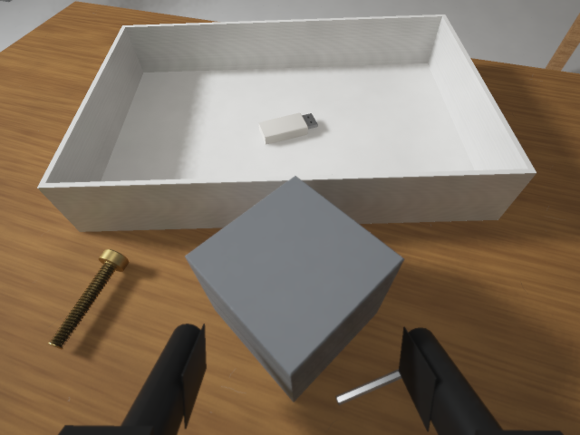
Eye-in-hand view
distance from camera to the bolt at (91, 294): 19 centimeters.
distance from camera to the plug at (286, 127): 26 centimeters.
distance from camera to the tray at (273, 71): 32 centimeters.
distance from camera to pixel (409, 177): 19 centimeters.
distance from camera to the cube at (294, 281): 13 centimeters.
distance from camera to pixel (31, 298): 20 centimeters.
